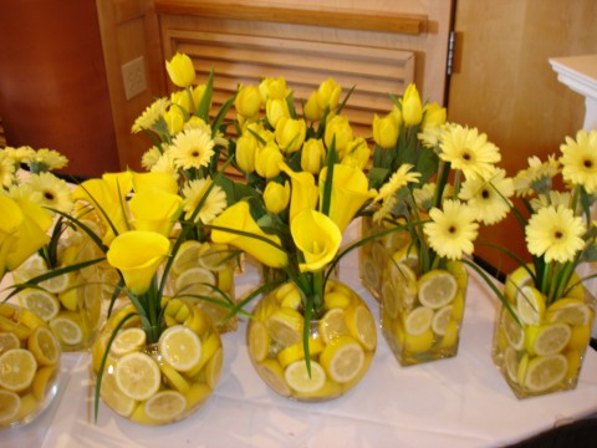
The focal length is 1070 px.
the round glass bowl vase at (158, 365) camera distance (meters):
1.31
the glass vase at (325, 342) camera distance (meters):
1.34
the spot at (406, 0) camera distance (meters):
2.35
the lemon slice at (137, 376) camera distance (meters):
1.31
